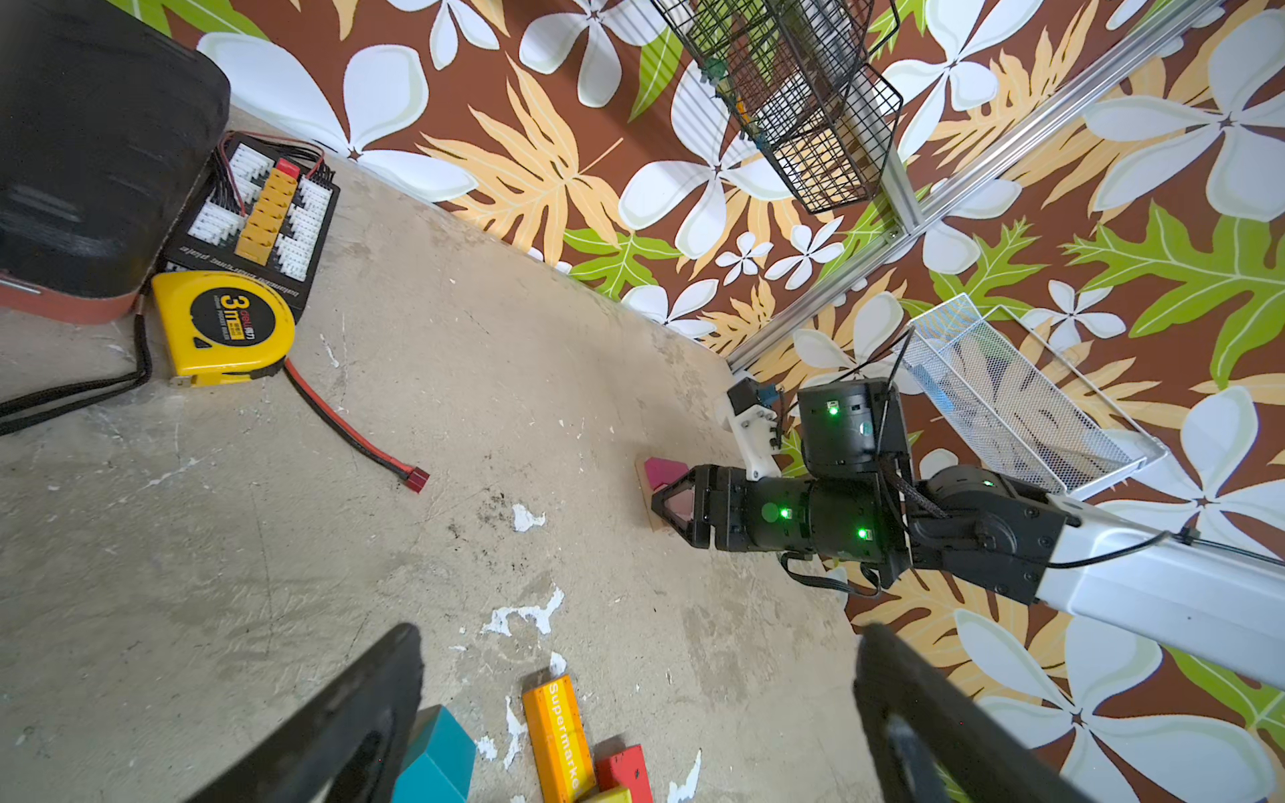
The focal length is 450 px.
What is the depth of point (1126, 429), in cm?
56.7
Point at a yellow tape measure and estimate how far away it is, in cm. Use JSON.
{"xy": [225, 316], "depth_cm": 24.3}
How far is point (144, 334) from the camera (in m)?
0.226
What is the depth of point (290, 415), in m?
0.267
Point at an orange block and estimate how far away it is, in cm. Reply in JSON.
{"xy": [564, 765], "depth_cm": 26.0}
